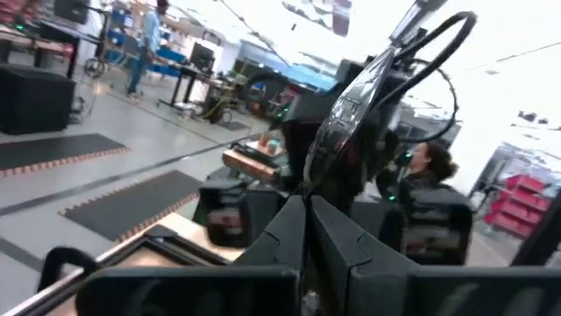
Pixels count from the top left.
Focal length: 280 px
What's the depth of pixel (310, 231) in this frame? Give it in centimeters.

9

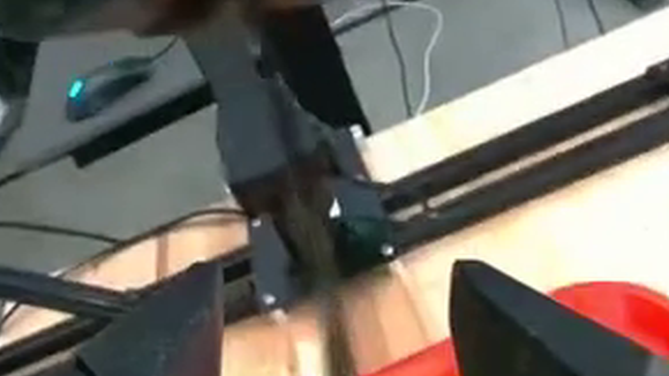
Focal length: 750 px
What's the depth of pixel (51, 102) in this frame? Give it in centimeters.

102

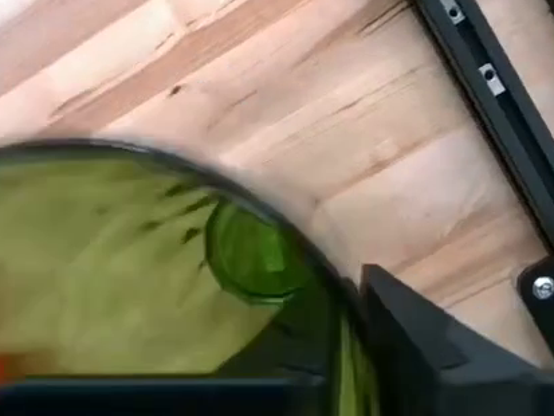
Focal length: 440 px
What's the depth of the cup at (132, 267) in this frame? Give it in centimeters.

24

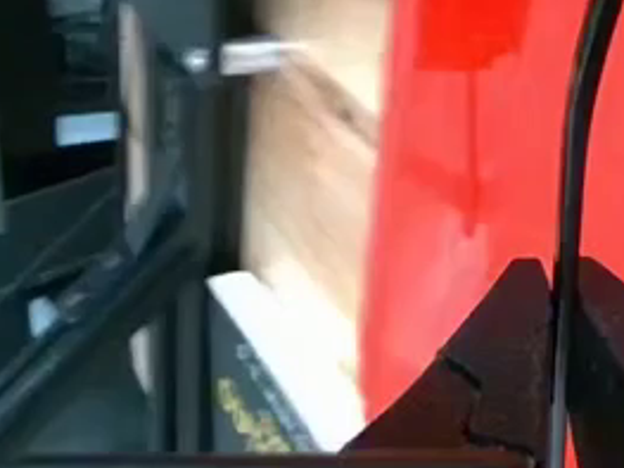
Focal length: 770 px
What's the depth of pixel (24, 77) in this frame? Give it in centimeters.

65

